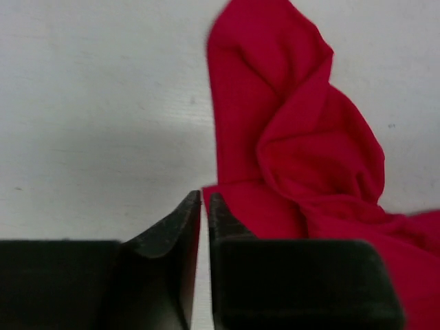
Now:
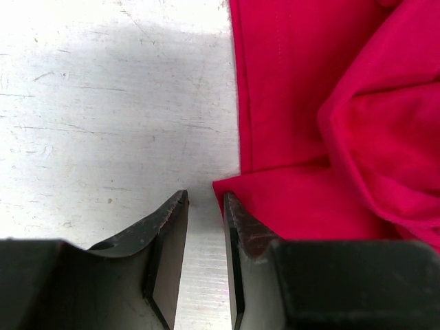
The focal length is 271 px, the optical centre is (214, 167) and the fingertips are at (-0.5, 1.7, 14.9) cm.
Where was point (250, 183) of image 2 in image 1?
[224, 190]
